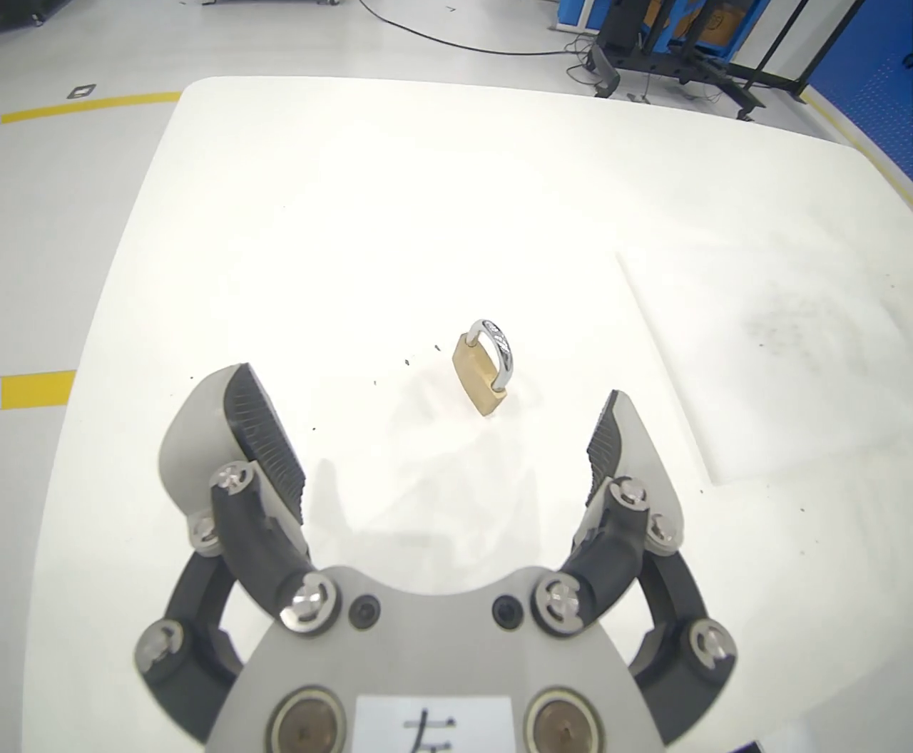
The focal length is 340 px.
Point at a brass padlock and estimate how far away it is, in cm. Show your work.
Position in the image: (483, 383)
Edge pixels: (468, 332), (504, 397)
Size in pixels = √((504 - 468)² + (397 - 332)²) = 74 px
Actual size ≈ 4.5 cm
Distance = focal length × actual size / size in pixels = 340 × 4.5 / 74 = 20.7 cm
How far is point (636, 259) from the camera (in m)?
0.296
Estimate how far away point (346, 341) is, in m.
0.237
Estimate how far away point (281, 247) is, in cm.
26.4
